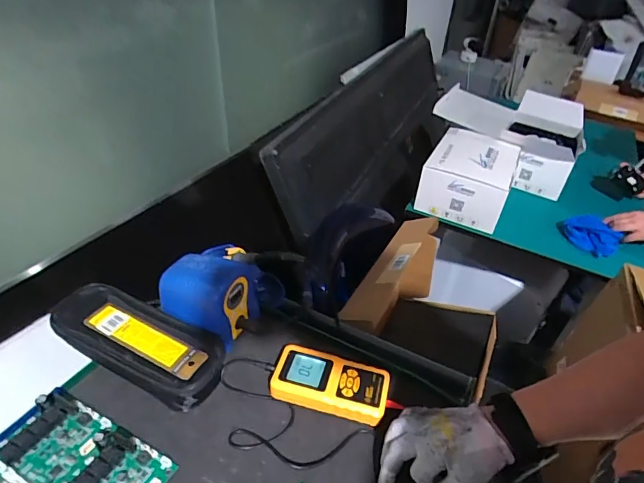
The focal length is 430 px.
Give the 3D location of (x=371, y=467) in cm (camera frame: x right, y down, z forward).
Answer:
(5.6, 25.1, 47.5)

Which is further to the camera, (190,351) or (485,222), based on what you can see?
(485,222)

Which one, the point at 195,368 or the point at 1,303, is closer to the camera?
the point at 195,368

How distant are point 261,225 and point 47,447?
0.693 meters

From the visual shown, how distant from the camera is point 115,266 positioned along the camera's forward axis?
86.2 centimetres

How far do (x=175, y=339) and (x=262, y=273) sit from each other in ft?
0.659

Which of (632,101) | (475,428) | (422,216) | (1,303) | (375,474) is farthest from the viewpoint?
(632,101)

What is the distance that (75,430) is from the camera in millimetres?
501

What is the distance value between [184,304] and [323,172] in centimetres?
69.1

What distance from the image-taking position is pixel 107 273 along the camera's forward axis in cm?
84.9

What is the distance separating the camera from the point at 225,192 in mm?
1047

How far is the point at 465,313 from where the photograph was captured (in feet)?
3.314

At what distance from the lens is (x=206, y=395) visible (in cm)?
54.1

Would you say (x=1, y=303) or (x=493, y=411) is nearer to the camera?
(x=493, y=411)

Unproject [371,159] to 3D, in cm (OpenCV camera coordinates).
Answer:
(16.0, -26.2, 135.9)

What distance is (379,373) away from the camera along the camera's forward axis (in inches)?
21.53

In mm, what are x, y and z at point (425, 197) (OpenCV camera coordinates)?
(246, -105, 1001)

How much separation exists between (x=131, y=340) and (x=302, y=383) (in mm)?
220

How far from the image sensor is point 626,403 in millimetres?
394

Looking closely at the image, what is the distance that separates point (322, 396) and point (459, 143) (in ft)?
2.403

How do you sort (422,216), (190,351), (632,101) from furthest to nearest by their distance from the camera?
(632,101), (422,216), (190,351)

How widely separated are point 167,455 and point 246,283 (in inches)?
8.50

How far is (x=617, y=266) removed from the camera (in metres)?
0.944
